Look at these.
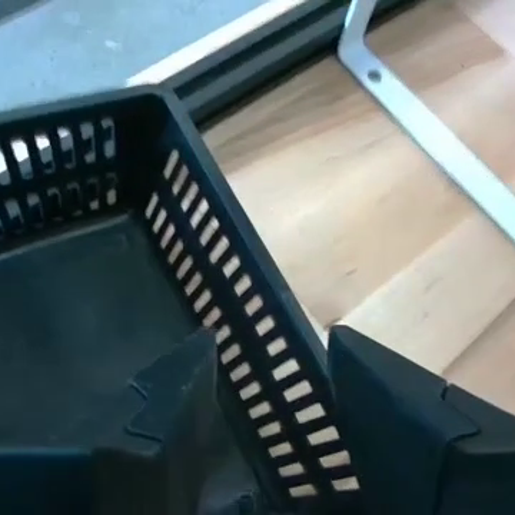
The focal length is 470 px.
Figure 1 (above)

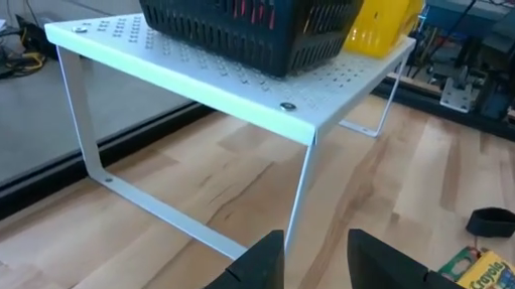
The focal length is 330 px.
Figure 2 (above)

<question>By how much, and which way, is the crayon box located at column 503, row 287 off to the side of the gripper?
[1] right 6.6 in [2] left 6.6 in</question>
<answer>[1]</answer>
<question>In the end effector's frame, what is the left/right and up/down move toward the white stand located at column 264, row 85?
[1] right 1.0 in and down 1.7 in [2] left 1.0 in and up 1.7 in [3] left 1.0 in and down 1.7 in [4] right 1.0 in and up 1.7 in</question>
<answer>[2]</answer>
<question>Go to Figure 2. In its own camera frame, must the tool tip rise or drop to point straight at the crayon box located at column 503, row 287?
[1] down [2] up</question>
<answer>[1]</answer>
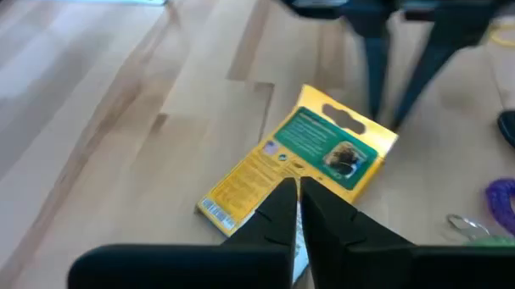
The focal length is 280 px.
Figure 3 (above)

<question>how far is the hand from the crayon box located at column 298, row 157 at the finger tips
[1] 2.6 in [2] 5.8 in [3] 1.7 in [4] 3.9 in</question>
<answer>[1]</answer>
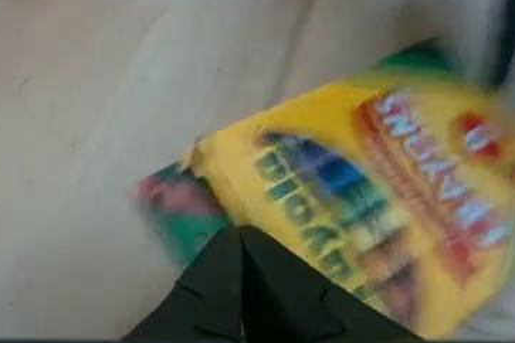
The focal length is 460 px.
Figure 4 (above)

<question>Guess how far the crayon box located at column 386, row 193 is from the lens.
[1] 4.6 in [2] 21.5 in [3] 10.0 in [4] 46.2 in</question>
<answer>[1]</answer>
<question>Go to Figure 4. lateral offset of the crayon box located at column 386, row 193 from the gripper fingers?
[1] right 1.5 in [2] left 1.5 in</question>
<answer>[1]</answer>
